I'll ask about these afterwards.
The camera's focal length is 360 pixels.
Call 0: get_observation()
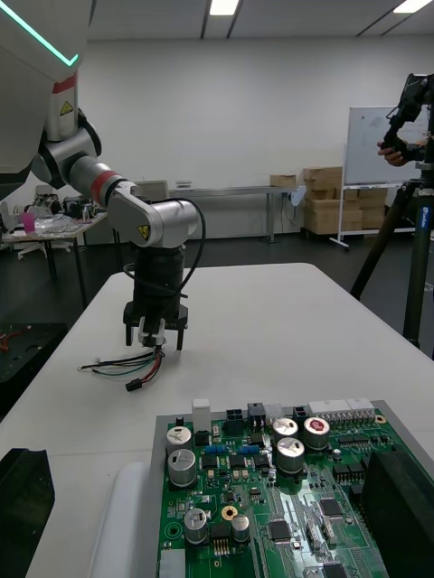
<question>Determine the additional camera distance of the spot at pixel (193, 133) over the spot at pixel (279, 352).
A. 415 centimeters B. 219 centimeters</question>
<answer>A. 415 centimeters</answer>
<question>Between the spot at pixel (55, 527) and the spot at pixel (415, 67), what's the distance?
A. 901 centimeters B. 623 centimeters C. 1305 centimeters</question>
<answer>B. 623 centimeters</answer>
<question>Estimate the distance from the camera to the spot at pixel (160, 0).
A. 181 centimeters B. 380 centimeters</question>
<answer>B. 380 centimeters</answer>
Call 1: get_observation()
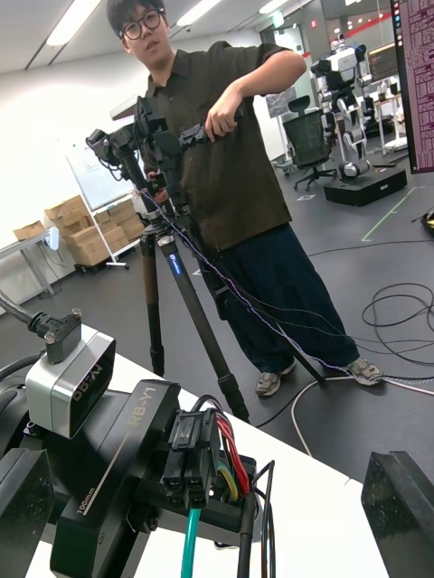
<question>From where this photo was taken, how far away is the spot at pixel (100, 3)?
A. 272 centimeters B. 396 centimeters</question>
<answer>B. 396 centimeters</answer>
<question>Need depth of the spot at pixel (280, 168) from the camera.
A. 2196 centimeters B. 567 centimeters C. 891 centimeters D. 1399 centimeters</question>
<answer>B. 567 centimeters</answer>
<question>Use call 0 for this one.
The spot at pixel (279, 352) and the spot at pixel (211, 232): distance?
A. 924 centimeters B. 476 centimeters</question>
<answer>B. 476 centimeters</answer>
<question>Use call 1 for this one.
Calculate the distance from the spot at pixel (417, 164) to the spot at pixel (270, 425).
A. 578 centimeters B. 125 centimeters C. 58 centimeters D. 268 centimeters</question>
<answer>B. 125 centimeters</answer>
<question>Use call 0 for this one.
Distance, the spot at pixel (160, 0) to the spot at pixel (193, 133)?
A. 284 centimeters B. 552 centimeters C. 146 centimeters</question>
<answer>C. 146 centimeters</answer>
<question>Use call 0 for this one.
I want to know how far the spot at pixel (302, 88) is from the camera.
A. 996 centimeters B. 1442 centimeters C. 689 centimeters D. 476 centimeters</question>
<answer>D. 476 centimeters</answer>
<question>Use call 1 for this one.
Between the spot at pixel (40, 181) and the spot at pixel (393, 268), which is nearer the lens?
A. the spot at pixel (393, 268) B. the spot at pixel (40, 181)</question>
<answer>A. the spot at pixel (393, 268)</answer>
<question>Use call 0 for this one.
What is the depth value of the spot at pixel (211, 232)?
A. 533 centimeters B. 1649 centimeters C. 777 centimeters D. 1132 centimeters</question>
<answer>A. 533 centimeters</answer>
